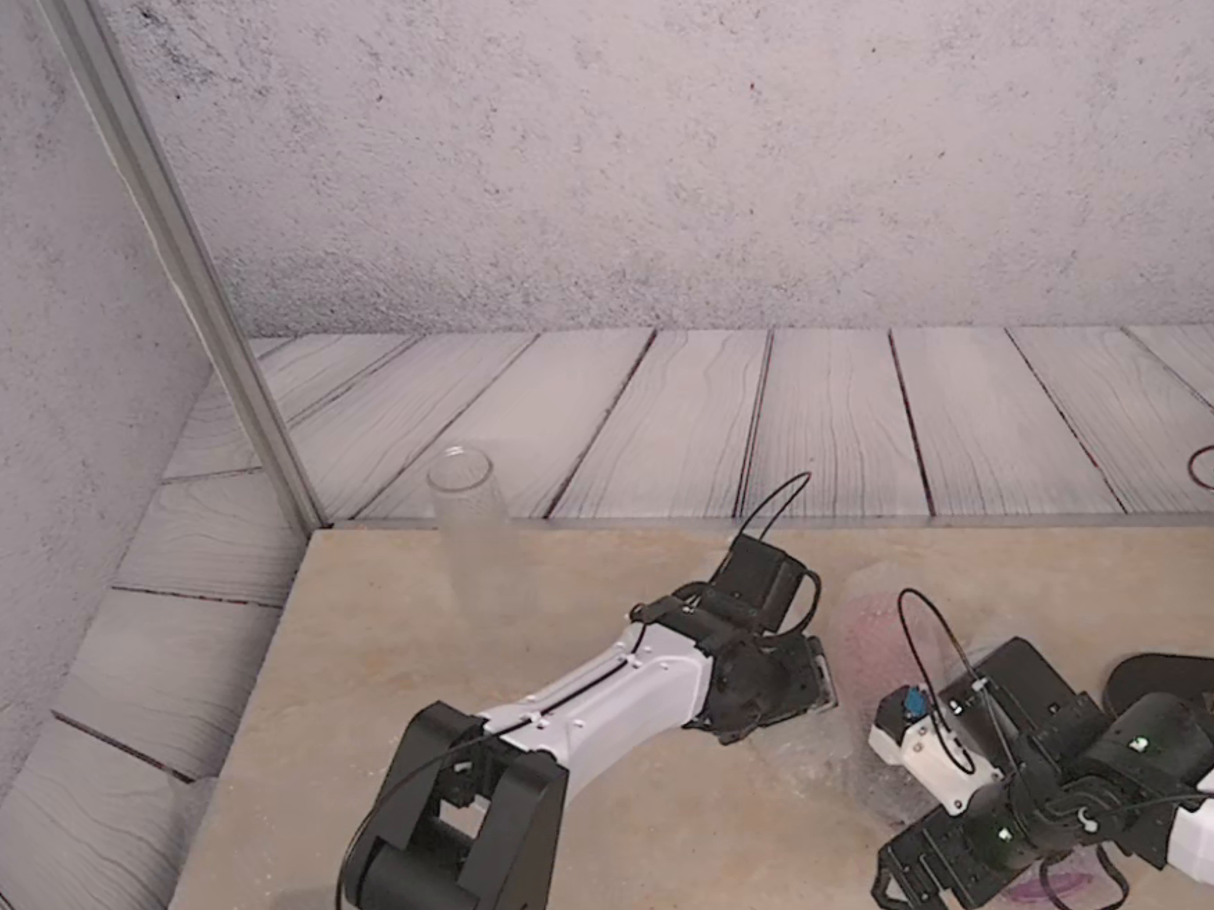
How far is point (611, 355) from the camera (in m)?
1.101
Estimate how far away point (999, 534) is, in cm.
123.7
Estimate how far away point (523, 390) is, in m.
1.133
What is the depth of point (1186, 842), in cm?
52.5
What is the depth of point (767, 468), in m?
1.219
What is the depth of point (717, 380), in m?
1.130
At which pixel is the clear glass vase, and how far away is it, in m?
(472, 516), 1.024 m
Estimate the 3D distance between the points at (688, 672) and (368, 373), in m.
0.635
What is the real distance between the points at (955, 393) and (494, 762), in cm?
74.7
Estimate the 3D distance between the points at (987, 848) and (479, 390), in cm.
74.9
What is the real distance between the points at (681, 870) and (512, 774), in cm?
45.3
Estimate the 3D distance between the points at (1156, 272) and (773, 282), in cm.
37.9
